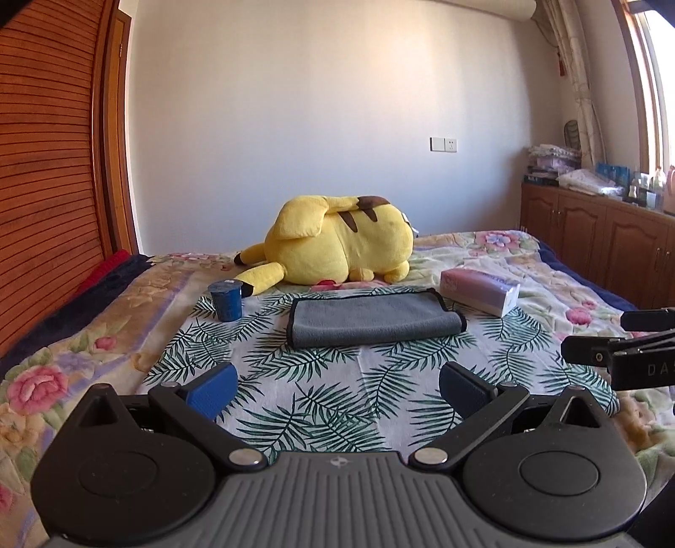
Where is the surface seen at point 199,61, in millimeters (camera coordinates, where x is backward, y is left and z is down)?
(-1288, 803, -1309)

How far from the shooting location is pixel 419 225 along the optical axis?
1.765 meters

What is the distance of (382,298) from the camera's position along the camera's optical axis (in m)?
0.611

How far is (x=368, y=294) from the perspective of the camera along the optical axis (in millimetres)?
650

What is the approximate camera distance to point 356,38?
1.322 metres

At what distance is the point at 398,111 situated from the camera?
59.49 inches

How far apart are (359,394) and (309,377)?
73mm

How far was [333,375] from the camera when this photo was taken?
0.403 m

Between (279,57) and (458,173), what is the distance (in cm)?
122.4

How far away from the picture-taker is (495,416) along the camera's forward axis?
7.3 centimetres

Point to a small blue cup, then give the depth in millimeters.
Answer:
(227, 300), 534 millimeters

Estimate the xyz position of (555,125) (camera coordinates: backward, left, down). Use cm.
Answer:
(-151.5, -144.0, -111.9)

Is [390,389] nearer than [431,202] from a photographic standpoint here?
Yes

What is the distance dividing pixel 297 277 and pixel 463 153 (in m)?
1.432

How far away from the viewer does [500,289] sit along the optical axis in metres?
0.519

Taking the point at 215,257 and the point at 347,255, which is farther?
the point at 215,257

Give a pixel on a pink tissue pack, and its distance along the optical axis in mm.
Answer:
[479,291], 554 mm

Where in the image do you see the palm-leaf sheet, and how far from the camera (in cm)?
(338, 392), 37.0 cm

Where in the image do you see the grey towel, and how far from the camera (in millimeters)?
(373,319), 528 millimeters

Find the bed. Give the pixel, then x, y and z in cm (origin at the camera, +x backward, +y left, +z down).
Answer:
[85, 337], at (-43.4, 47.4, 8.5)

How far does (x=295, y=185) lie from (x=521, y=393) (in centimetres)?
169.8

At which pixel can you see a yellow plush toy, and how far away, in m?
(338, 245), 0.746 m

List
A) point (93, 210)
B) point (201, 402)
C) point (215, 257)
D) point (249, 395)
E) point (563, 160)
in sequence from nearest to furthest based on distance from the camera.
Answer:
point (201, 402), point (249, 395), point (93, 210), point (215, 257), point (563, 160)
